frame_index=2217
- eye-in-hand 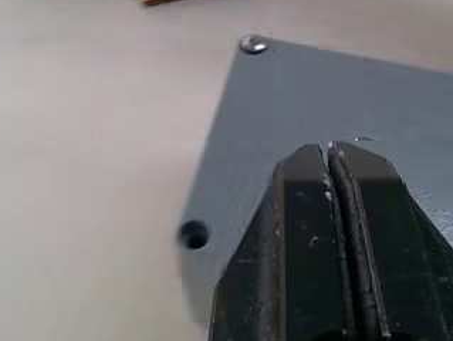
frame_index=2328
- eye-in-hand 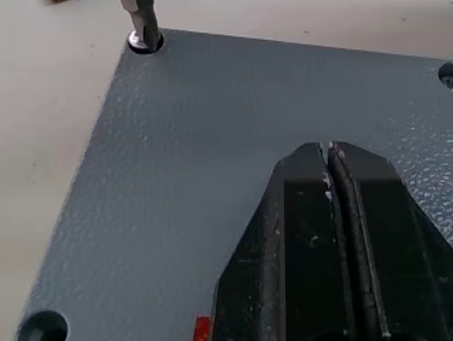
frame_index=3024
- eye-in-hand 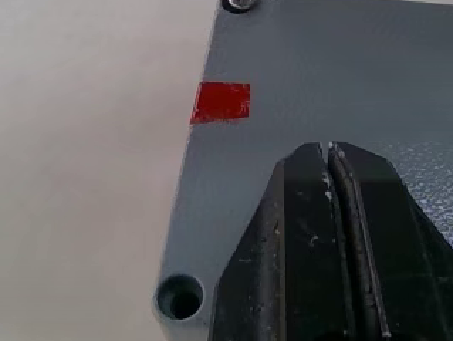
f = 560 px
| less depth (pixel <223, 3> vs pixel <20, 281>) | pixel <223, 3> |
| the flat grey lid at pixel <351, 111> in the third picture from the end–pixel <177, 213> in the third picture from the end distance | 7 cm |
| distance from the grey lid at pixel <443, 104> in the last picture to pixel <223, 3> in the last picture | 5 cm |
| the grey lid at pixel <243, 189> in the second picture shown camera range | 10 cm |
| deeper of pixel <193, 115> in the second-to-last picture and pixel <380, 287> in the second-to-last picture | pixel <193, 115> in the second-to-last picture |
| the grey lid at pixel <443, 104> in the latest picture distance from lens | 11 cm |
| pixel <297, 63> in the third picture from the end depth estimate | 16 cm |
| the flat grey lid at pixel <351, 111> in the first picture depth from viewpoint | 15 cm |
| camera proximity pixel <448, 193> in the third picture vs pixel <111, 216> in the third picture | pixel <448, 193> in the third picture |
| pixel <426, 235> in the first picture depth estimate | 7 cm |
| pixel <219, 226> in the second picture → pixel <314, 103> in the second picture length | 3 cm |
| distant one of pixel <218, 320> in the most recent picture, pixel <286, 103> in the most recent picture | pixel <286, 103> in the most recent picture |
